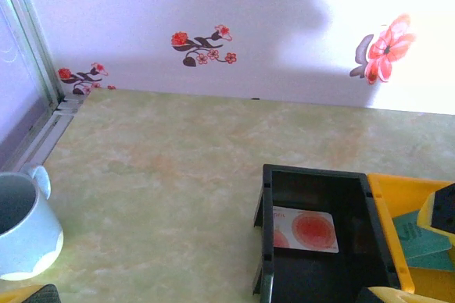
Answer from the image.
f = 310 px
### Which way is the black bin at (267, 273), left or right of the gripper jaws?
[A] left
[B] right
B

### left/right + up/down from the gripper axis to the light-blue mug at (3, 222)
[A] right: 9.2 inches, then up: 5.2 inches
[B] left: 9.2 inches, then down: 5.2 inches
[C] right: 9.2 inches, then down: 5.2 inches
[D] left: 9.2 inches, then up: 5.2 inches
B

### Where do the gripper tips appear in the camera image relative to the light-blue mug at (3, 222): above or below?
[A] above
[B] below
B

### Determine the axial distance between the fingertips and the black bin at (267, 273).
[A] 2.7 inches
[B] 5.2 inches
B

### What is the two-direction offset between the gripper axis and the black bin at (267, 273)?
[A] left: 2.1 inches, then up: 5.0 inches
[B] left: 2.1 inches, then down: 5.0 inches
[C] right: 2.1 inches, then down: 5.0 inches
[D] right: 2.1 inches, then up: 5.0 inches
C

